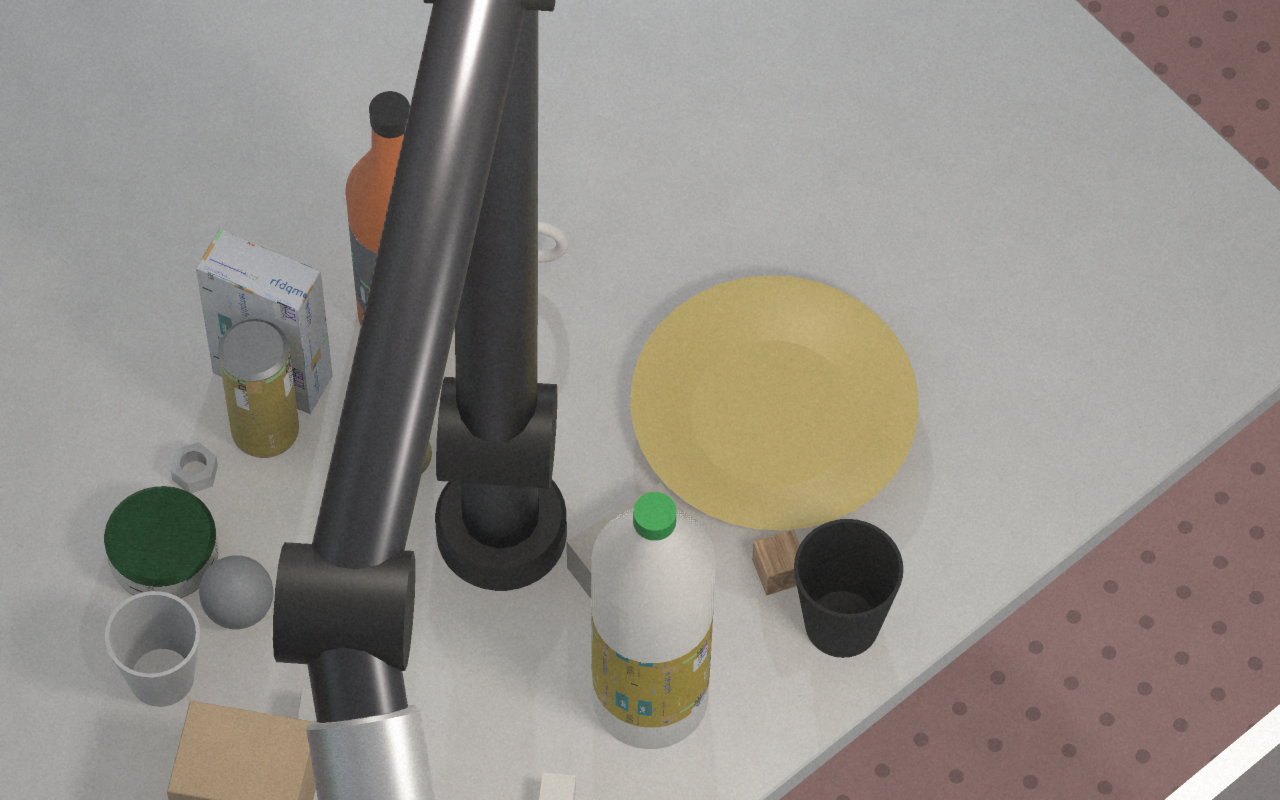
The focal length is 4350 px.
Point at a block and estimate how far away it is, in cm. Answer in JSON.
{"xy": [776, 561], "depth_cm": 329.9}
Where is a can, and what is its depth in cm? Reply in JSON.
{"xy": [161, 541], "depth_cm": 329.9}
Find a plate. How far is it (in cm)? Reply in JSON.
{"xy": [774, 402], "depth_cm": 339.5}
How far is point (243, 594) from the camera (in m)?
3.260
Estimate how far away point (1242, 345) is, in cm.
342.7
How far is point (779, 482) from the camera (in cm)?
336.2
